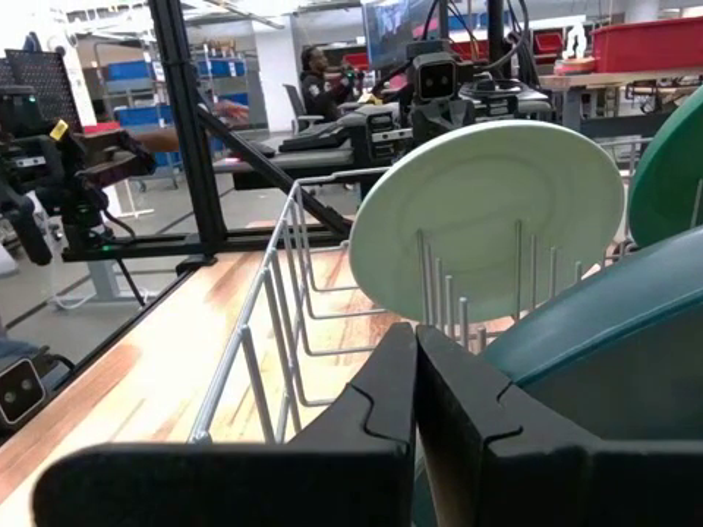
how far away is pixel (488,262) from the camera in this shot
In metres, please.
0.403 metres
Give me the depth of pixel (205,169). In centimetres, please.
76.6 centimetres
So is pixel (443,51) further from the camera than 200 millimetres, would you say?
yes
